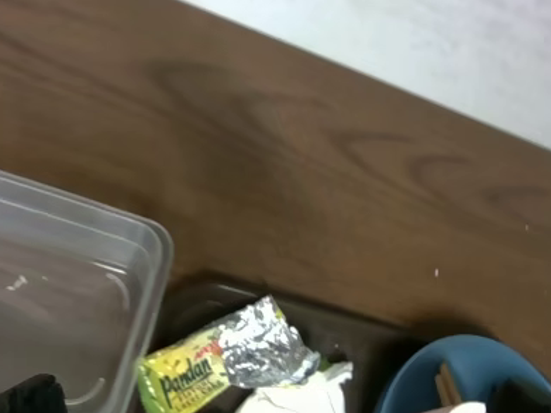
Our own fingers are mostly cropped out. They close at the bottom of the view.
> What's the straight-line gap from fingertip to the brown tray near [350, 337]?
Estimated at 12.8 in.
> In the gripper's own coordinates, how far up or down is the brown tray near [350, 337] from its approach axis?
Shift 7.3 in down.
